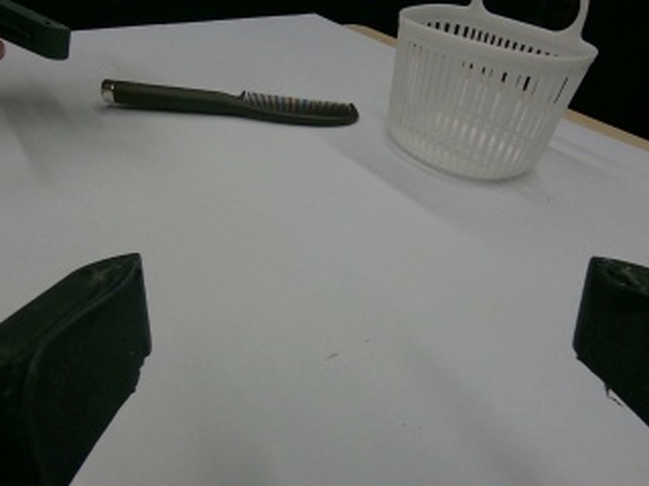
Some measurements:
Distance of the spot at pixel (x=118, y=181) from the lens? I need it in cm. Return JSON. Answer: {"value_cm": 28.7}
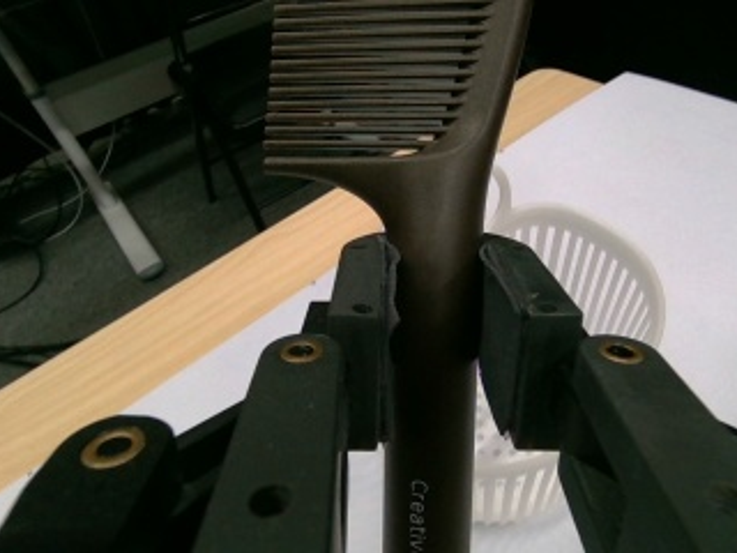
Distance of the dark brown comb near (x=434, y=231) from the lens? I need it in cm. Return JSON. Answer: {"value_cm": 9.6}
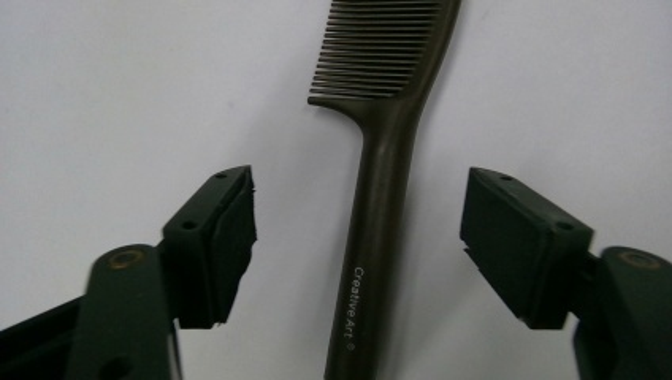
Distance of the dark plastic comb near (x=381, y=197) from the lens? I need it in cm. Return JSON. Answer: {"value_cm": 12.4}
